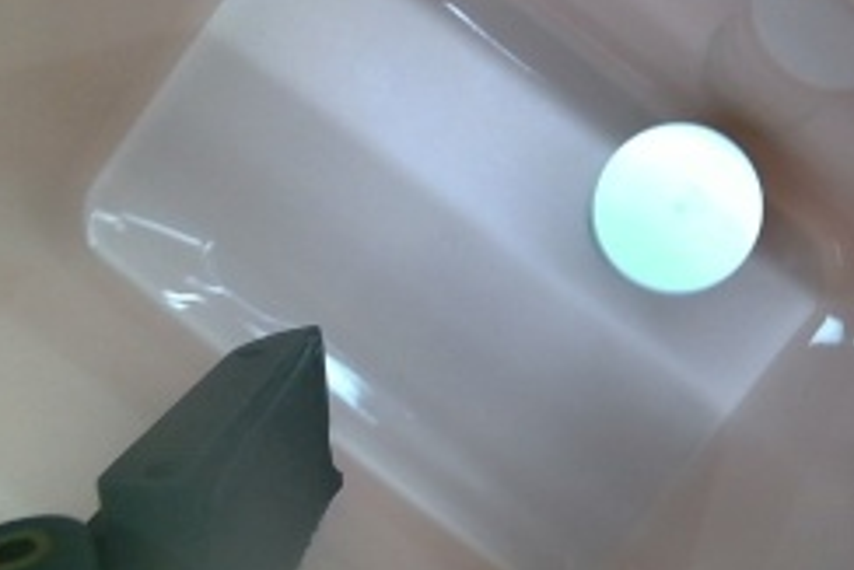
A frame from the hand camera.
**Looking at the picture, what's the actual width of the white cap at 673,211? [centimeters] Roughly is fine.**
4 centimetres.

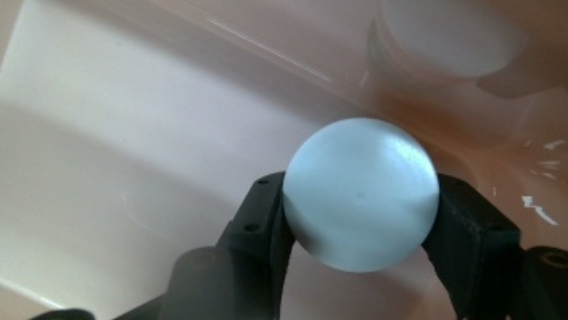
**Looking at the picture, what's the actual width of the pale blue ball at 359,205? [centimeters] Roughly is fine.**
4 centimetres.

